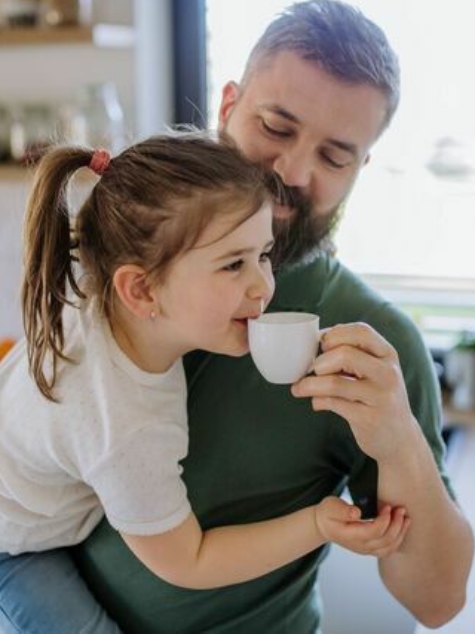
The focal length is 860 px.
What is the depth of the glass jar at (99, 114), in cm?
237.3
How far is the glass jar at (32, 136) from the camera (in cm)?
249.0
